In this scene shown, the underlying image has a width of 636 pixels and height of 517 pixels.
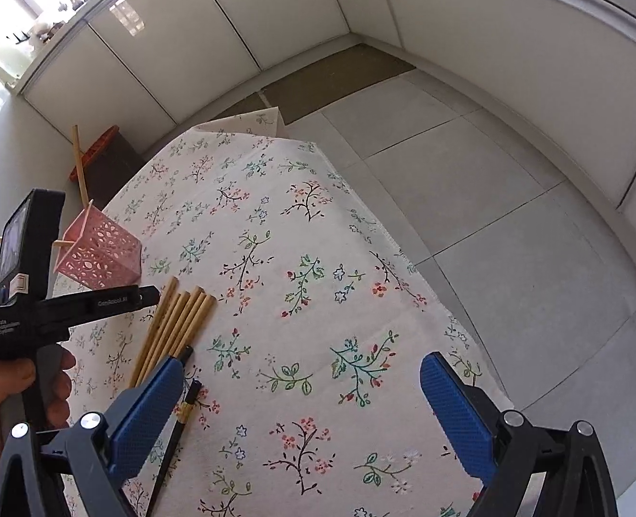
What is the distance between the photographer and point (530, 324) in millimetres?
370

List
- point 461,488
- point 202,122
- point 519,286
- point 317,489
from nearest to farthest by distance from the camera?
point 461,488 → point 317,489 → point 519,286 → point 202,122

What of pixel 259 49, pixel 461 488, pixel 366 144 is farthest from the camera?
pixel 259 49

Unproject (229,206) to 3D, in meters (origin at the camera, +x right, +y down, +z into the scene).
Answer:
(-0.099, -0.060, 0.321)

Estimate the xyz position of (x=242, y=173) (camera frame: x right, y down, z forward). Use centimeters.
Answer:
(-9.1, -10.5, 34.5)

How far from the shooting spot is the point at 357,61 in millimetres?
937

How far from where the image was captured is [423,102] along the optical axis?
698mm

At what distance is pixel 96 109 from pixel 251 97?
65.1 centimetres

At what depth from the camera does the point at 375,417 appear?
0.545ft

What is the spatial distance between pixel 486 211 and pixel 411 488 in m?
0.496

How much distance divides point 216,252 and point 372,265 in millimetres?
161

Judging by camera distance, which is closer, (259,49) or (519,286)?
(519,286)

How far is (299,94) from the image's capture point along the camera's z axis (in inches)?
36.99

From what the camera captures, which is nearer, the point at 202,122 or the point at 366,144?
the point at 366,144

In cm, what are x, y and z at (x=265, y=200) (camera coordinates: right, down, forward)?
(-5.4, -6.0, 30.1)

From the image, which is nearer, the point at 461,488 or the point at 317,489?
the point at 461,488

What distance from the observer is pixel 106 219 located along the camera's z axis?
0.315 metres

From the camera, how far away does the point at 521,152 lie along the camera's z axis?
1.690 feet

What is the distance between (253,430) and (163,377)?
0.437 ft

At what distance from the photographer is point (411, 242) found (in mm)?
518

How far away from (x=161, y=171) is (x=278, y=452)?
0.452 metres

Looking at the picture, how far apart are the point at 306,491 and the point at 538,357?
15.63 inches

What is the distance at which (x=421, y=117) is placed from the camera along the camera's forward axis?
2.201 ft
